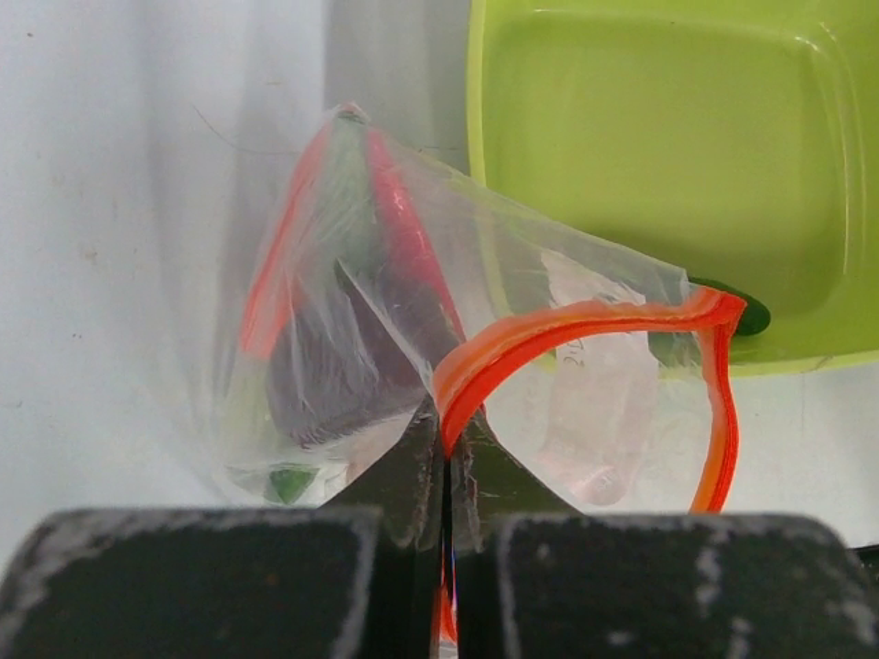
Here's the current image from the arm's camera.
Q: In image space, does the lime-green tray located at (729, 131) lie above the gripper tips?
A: Yes.
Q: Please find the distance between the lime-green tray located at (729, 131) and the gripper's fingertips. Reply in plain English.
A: Distance from the fingertips to the lime-green tray: 16.0 in.
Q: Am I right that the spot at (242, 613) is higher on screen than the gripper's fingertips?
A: No.
